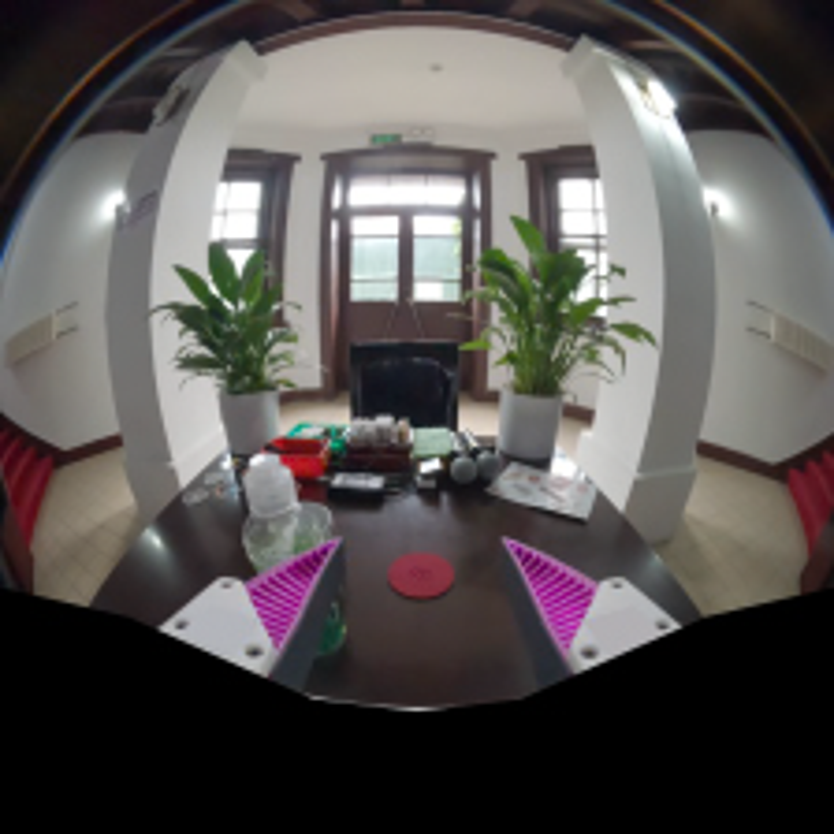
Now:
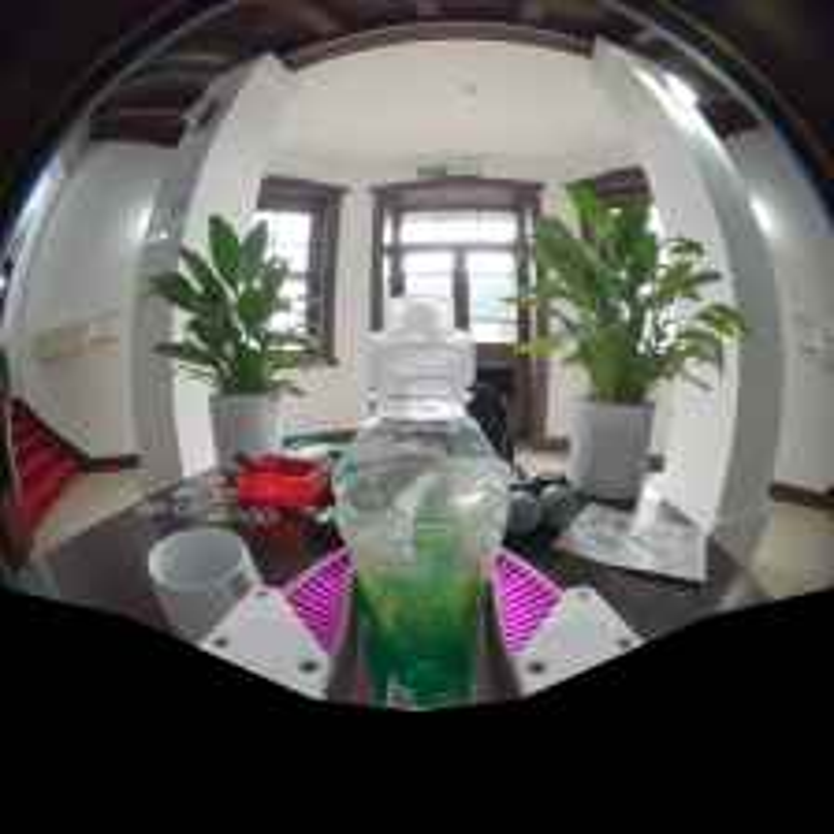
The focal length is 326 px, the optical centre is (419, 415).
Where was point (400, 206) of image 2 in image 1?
[350, 171]
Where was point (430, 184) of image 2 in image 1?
[381, 151]
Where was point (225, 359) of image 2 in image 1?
[229, 363]
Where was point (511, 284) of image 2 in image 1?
[456, 246]
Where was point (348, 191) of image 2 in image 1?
[299, 158]
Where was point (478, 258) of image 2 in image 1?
[424, 221]
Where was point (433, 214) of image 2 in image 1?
[382, 177]
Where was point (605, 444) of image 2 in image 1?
[523, 422]
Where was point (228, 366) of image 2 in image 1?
[232, 368]
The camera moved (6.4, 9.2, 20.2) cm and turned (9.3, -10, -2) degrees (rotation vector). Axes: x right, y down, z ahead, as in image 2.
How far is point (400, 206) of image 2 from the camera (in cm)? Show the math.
Same point in image 1: (350, 171)
Lens distortion: too large to triangulate
Depth ≈ 322.2 cm
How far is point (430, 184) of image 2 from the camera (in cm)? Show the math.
Same point in image 1: (381, 151)
Lens distortion: too large to triangulate
Depth ≈ 280.0 cm
